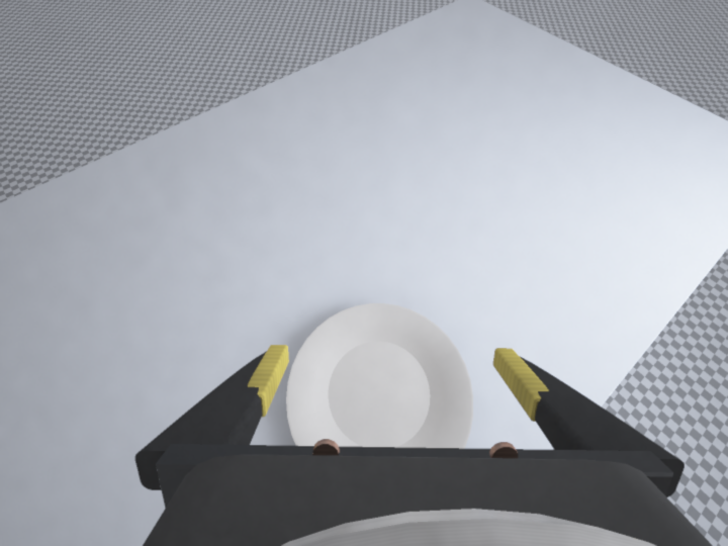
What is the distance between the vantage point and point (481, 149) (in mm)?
562

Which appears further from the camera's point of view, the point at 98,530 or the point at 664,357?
the point at 664,357

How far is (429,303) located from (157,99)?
220.3cm

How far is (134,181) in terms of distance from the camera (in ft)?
1.72

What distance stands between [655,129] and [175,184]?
874 millimetres

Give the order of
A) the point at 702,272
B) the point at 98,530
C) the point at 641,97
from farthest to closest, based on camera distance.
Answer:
the point at 641,97 > the point at 702,272 > the point at 98,530

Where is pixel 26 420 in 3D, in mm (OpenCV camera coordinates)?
(-384, 168, 356)

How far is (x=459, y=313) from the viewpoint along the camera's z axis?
1.368 feet

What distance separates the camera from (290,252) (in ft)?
1.51

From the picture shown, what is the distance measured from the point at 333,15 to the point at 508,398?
284.0 centimetres

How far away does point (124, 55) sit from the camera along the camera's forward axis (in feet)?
6.74

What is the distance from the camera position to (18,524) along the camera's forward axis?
31.2cm

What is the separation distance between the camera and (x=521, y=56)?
69.9cm

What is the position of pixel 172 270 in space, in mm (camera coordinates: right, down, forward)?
(-273, -4, 445)

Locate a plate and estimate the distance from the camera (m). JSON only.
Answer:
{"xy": [379, 382], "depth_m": 0.372}

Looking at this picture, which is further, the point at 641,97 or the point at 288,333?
the point at 641,97

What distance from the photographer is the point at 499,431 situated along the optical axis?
13.88 inches

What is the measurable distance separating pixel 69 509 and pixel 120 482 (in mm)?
50
